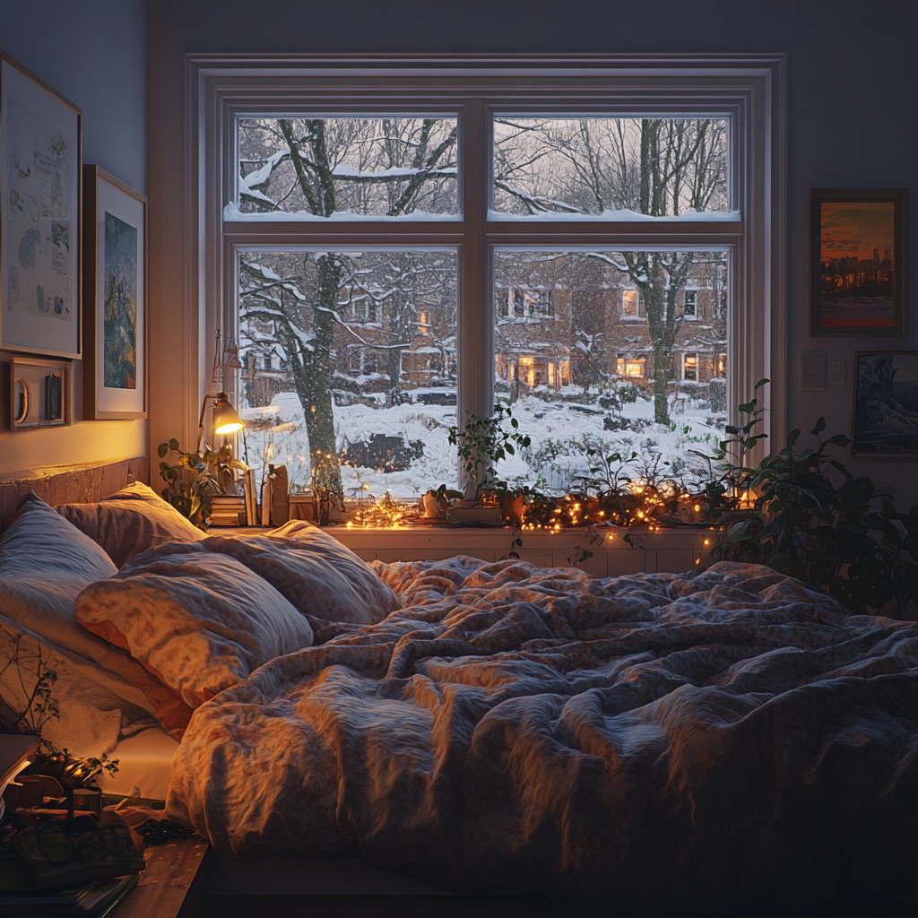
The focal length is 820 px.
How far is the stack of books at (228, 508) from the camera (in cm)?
354.5
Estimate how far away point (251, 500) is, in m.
3.52
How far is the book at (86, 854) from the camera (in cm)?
127.6
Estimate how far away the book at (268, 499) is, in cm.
351.6
